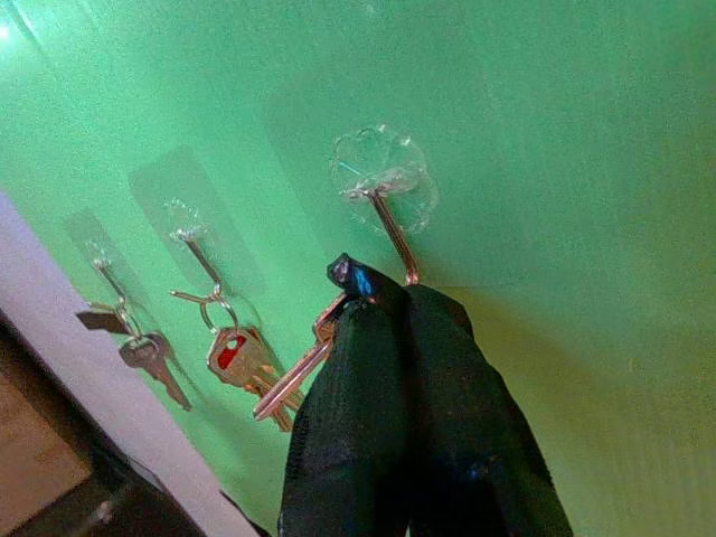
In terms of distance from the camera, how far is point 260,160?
112mm

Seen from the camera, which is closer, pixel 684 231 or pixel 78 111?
pixel 684 231

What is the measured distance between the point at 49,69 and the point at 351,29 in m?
0.117

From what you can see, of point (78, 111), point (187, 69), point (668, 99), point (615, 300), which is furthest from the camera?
point (78, 111)

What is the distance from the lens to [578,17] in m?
0.061

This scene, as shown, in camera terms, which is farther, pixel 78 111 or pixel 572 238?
pixel 78 111

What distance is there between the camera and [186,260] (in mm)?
165

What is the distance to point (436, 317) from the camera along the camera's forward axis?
3.38 inches

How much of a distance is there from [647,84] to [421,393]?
5.4cm

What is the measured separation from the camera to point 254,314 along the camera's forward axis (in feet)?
0.525

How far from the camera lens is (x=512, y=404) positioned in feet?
0.230

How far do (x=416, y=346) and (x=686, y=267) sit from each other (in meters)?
0.045

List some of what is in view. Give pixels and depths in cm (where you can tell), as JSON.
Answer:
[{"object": "hook", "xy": [386, 214], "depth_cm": 9.8}, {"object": "key", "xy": [293, 386]}, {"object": "wall", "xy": [582, 168], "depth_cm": 7.2}]

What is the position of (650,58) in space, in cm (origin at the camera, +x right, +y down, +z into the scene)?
(3.8, -2.7, 5.9)

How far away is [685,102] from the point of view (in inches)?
2.36

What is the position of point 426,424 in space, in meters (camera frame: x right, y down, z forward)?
(0.010, 0.023, 0.065)

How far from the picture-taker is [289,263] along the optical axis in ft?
0.426

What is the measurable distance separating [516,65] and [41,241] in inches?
11.15
